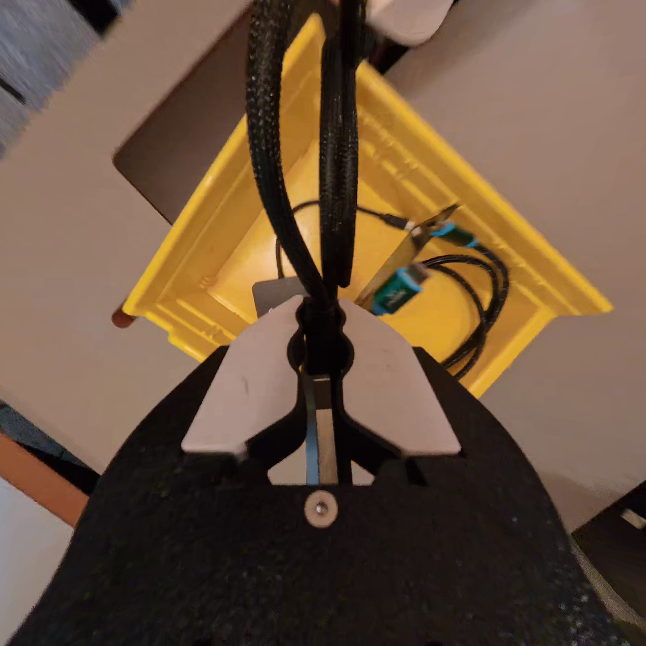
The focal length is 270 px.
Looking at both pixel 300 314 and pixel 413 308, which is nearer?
pixel 300 314

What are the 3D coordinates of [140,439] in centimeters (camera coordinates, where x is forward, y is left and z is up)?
(6.4, 4.3, -2.8)

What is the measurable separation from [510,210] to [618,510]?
49.2 cm

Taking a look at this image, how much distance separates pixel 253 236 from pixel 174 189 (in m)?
0.085

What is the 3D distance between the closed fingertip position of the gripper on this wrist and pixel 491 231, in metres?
0.158

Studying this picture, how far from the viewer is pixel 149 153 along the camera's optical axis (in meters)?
0.255

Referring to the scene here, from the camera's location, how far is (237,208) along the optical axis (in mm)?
222

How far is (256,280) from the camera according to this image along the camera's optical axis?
282mm

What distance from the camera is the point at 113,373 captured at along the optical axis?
296 mm

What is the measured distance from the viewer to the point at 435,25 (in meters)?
0.241

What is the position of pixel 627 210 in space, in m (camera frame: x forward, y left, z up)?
(0.287, -0.324, 0.119)

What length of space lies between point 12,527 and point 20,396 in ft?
0.425

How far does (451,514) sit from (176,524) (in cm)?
4.8

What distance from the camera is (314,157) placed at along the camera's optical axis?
26.1 centimetres

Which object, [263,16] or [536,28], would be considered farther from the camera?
[536,28]

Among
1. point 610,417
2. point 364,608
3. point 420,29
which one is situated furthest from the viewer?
point 610,417

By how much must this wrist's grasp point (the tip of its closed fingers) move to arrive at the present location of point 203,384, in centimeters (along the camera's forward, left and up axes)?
(-6.4, 3.4, -2.9)

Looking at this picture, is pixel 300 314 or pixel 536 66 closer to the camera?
pixel 300 314

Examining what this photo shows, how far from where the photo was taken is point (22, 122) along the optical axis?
2.795 feet

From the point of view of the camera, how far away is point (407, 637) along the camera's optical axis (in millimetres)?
36

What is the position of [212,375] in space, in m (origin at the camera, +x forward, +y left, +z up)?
(0.082, 0.033, -0.016)

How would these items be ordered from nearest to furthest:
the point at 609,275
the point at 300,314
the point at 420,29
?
the point at 300,314, the point at 420,29, the point at 609,275

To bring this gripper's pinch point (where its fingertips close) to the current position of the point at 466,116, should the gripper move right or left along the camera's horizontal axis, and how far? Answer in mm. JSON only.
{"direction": "right", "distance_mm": 140}

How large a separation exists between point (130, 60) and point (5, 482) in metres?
0.414

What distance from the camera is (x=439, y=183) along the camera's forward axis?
7.85 inches

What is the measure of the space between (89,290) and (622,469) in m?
0.670

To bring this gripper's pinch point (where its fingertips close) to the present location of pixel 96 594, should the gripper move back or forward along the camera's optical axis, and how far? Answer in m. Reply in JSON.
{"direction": "back", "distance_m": 0.103}
